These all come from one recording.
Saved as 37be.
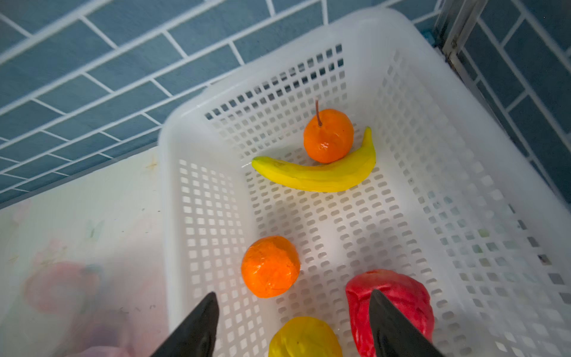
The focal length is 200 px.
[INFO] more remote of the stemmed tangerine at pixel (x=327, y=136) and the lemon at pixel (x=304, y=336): The stemmed tangerine.
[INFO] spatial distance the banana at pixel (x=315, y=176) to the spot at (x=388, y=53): 13.4 cm.
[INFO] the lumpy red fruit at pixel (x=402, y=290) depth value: 15.9 cm.
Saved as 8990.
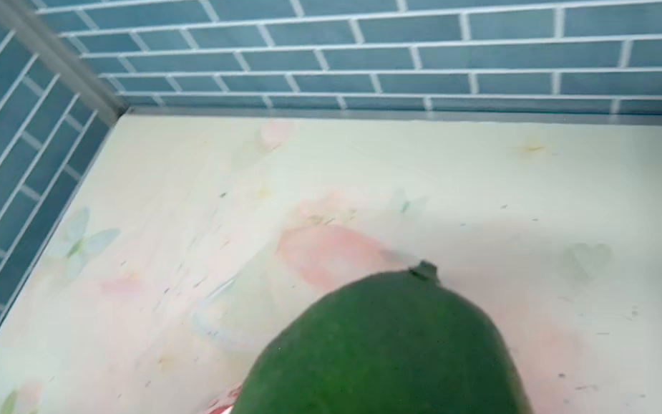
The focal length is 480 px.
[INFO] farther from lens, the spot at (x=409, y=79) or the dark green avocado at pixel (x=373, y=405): The spot at (x=409, y=79).
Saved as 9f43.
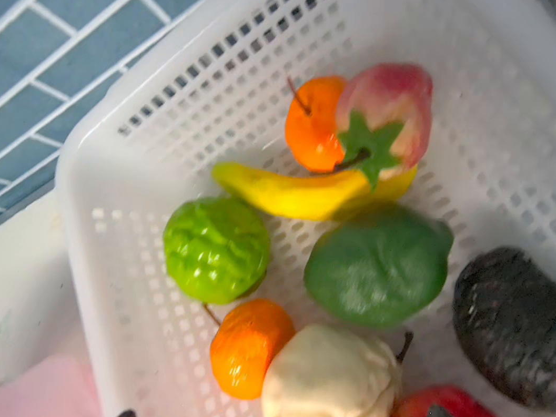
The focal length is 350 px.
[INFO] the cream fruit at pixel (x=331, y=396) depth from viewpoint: 17.6 cm.
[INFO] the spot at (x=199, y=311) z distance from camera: 26.2 cm.
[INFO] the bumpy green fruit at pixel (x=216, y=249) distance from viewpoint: 22.4 cm.
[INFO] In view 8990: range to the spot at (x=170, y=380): 55.0 cm.
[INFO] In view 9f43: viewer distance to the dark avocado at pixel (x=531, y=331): 16.4 cm.
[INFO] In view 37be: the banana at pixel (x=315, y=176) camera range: 23.1 cm.
